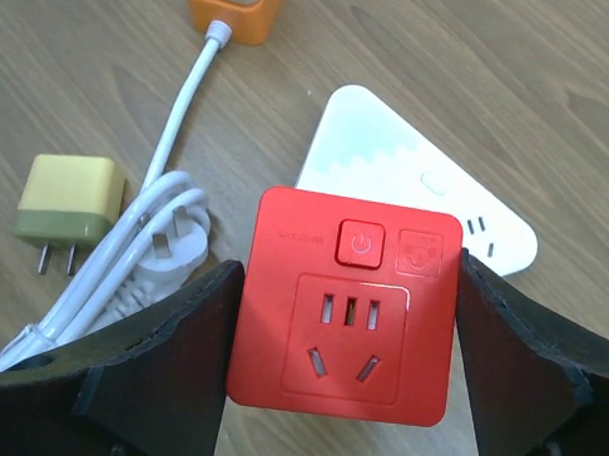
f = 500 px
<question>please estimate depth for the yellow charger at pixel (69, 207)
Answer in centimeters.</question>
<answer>25.3</answer>
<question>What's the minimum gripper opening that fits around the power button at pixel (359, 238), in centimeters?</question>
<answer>1.3</answer>
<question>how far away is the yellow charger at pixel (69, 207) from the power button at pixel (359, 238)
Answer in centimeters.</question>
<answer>19.0</answer>
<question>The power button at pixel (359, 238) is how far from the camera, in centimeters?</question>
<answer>13.8</answer>
